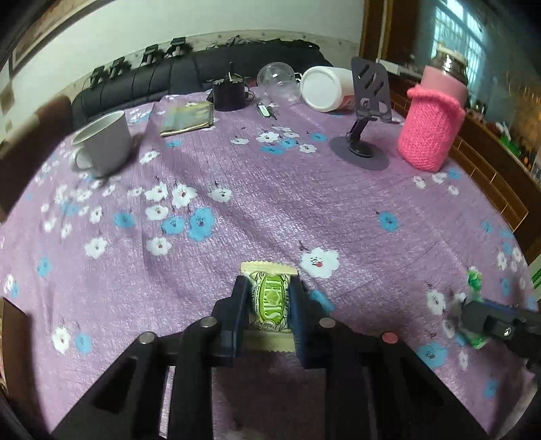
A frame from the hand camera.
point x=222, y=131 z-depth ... 270 millimetres
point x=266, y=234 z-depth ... 154 millimetres
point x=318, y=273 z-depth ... 135 millimetres
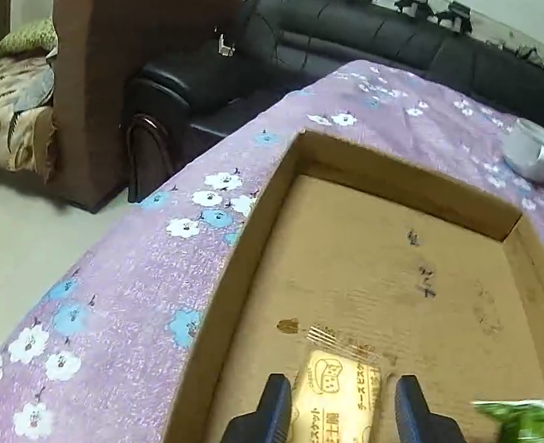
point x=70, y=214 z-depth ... 1380 millimetres
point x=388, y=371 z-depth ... 169 millimetres
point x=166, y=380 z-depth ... 152 millimetres
